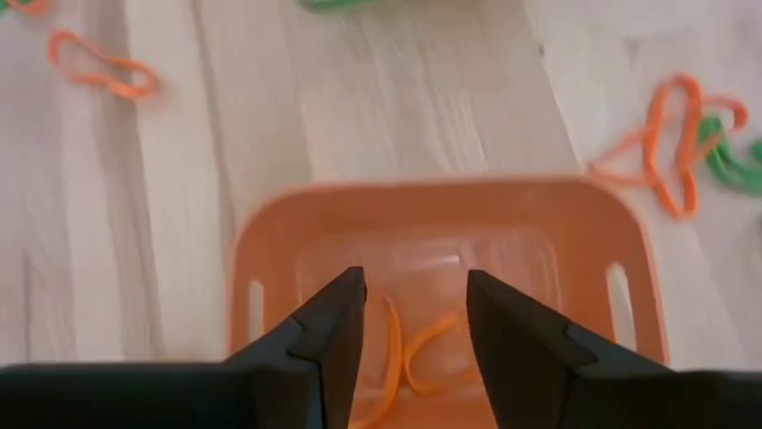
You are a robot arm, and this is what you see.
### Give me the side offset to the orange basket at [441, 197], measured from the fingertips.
Right 1.4 centimetres

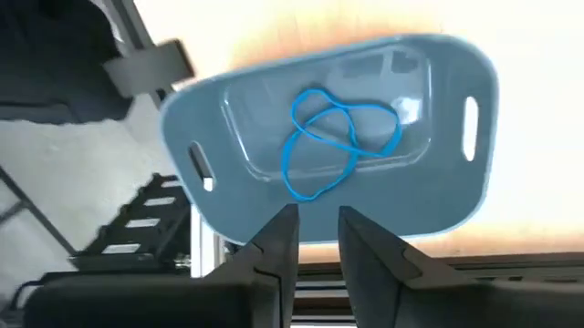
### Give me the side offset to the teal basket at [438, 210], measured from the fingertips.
Right 7.0 centimetres

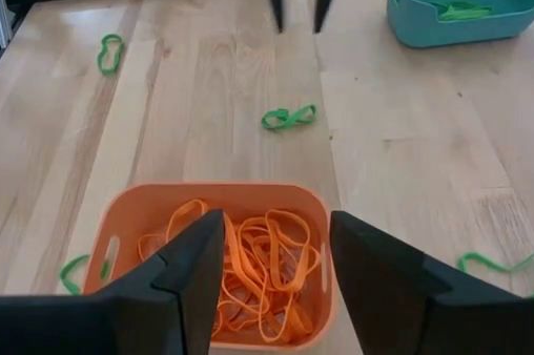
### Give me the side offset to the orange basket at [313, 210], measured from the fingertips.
Right 3.5 centimetres

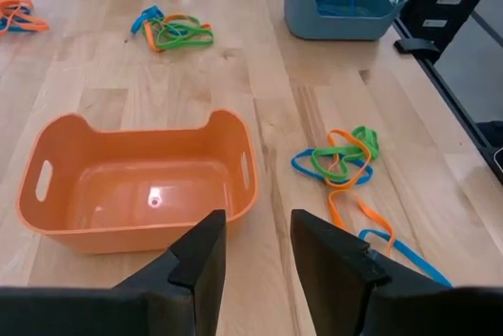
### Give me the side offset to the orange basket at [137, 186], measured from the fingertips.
Left 9.1 centimetres

